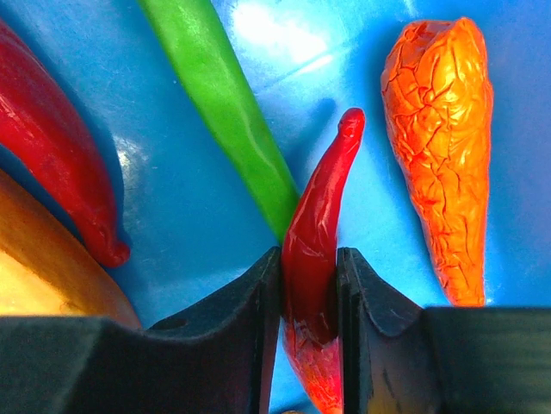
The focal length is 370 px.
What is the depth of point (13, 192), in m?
0.099
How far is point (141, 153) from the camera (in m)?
0.119
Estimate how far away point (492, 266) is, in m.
0.193
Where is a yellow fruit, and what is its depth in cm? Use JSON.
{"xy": [34, 275], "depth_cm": 9.7}
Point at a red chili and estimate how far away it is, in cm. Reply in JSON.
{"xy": [20, 108], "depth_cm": 8.6}
